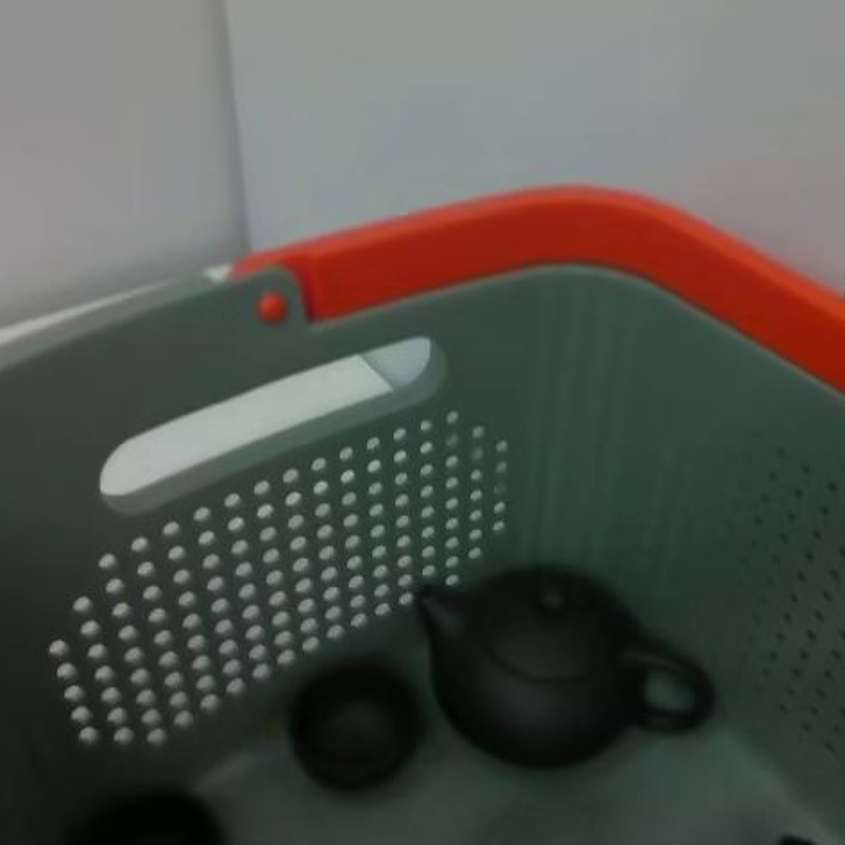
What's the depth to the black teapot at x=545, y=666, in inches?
around 15.5 in

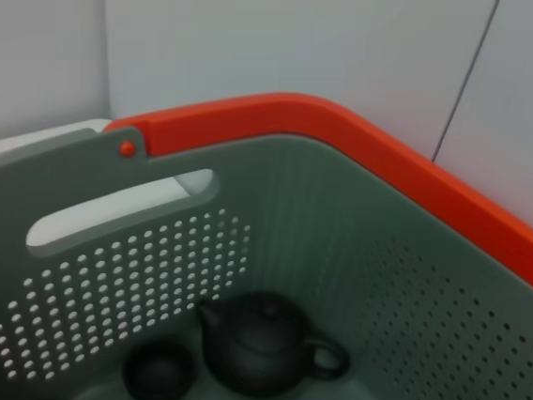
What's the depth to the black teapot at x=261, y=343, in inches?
around 15.3 in

